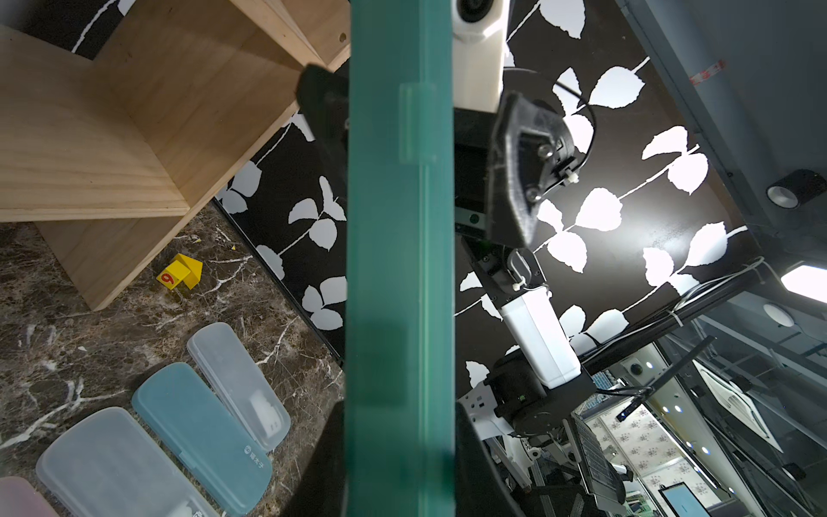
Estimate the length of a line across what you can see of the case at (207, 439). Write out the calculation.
Physical span ~ 21.9 cm
Endpoints: (151, 376), (260, 497)
Span in pixels = sqrt((260 - 151)**2 + (497 - 376)**2) = 163 px
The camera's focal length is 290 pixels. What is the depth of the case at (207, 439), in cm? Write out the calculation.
Depth = focal length * physical span / span in pixels = 290 * 21.9 / 163 = 39.0 cm
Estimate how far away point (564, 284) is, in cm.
71.4
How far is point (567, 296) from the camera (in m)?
0.719
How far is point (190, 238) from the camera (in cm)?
58.6
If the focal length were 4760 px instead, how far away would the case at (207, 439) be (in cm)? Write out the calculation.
Depth = focal length * physical span / span in pixels = 4760 * 21.9 / 163 = 639.5 cm
